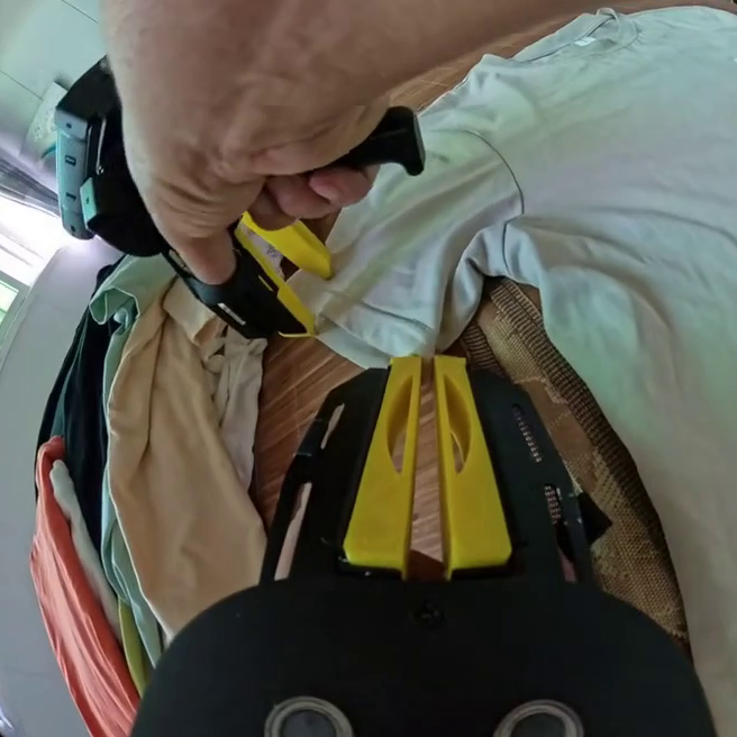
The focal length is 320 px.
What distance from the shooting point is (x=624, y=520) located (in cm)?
10.4

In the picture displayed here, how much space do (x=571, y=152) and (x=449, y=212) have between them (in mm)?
116

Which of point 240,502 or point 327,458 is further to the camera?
point 240,502

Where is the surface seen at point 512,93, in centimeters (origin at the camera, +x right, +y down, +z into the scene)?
(14.4, -30.8, 24.6)

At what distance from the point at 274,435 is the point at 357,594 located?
0.27 m

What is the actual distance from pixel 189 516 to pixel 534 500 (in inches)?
11.29

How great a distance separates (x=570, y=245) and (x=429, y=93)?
0.43 meters

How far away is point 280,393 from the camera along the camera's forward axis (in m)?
0.32

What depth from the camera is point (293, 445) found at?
0.920 ft

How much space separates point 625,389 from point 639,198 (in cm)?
13.9

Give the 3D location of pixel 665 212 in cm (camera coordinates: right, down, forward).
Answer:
(18.1, -10.1, 12.5)

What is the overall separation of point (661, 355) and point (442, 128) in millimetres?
319

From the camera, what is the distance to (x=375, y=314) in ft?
0.81

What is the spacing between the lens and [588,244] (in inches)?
5.85

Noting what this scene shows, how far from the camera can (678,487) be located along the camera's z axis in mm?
86

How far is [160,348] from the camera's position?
0.31m

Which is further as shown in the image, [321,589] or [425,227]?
[425,227]

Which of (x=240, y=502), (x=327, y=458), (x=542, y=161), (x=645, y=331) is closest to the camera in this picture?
(x=327, y=458)

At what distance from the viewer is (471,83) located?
0.995 feet

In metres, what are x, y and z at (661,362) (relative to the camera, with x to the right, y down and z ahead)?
(0.139, -0.003, 0.109)

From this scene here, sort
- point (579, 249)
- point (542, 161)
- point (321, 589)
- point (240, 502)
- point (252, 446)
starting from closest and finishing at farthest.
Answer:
point (321, 589) < point (579, 249) < point (542, 161) < point (240, 502) < point (252, 446)

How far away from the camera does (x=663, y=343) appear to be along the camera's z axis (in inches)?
4.40
